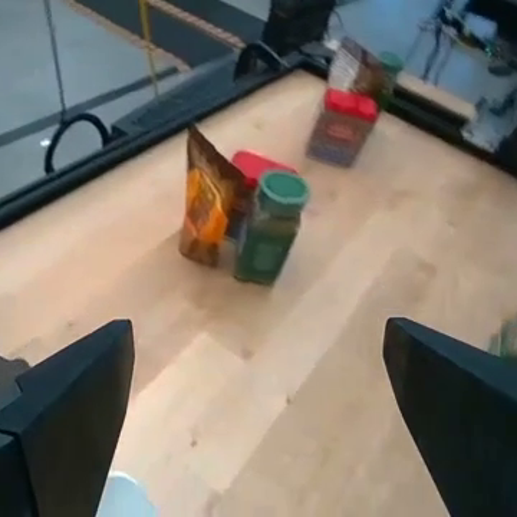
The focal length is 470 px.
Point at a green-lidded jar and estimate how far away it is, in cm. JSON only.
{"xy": [282, 196], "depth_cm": 37.6}
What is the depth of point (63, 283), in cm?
40.7
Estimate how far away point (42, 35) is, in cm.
257.4
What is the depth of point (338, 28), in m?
3.187
